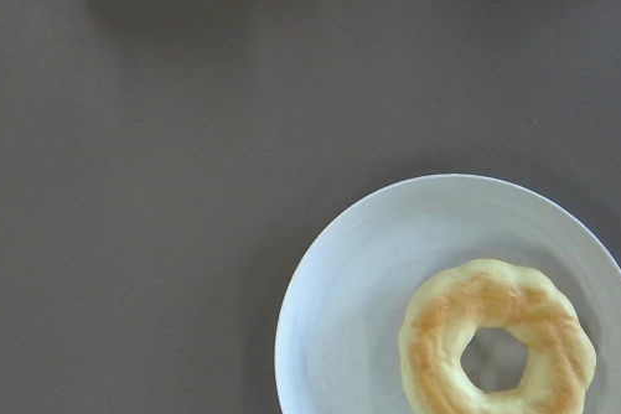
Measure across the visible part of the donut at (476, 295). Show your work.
Real size ≈ 9.7 cm
Opposite edges: (398, 347), (593, 347)
Size in pixels = 593 - 398 = 195 px
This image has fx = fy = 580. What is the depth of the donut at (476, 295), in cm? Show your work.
Depth = focal length · real size / size in pixels = 580 · 9.7 / 195 = 28.9 cm
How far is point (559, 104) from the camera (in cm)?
33.8
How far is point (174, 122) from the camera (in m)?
0.356
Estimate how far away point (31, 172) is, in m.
0.358
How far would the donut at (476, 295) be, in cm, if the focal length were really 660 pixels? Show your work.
Depth = focal length · real size / size in pixels = 660 · 9.7 / 195 = 32.8 cm
